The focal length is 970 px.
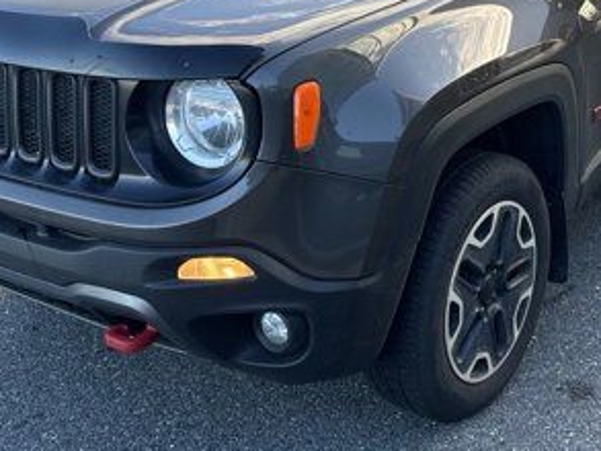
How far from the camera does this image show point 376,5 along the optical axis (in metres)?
2.46

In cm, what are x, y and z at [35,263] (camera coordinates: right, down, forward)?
(-66, 9, 252)

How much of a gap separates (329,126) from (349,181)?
0.47ft

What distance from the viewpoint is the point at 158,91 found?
2.32 metres

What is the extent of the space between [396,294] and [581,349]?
1.15 m

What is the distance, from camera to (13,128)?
8.46 ft

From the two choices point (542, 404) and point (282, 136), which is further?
point (542, 404)

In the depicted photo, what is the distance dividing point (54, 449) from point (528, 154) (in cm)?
170

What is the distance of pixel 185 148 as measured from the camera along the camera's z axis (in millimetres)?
2334

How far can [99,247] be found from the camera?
239 cm

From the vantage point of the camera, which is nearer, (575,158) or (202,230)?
(202,230)

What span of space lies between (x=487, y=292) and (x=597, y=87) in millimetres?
863

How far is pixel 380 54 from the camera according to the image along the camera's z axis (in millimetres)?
2360

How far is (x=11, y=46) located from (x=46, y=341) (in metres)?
1.35

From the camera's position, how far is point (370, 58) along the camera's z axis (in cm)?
234

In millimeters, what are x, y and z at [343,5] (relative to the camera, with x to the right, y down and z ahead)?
(109, -564, 2455)

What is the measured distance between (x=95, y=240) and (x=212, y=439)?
874mm

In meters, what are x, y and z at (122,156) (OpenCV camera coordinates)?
(-0.42, -0.17, 2.37)

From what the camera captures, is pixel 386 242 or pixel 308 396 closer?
pixel 386 242

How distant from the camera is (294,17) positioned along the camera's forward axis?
2381mm

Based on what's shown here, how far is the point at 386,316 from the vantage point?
2.50 metres
